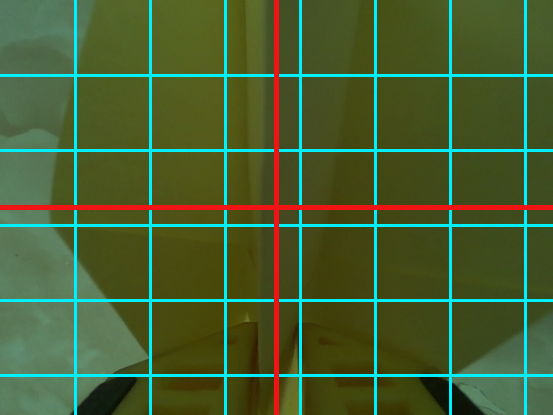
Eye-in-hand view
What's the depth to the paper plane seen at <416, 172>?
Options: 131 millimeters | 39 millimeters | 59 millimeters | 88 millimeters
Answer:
88 millimeters
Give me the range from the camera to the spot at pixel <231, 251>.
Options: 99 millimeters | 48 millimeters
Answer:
99 millimeters
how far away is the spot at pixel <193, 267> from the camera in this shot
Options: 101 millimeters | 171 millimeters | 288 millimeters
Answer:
101 millimeters
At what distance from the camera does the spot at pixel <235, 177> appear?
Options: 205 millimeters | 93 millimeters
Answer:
93 millimeters
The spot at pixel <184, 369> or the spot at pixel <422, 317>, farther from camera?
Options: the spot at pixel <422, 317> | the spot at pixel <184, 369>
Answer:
the spot at pixel <422, 317>
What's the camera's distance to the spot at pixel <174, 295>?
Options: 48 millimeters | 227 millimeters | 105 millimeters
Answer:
105 millimeters
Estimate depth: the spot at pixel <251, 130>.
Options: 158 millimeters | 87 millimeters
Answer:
87 millimeters
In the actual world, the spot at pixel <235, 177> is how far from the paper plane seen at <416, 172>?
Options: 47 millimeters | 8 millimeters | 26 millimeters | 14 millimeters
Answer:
47 millimeters
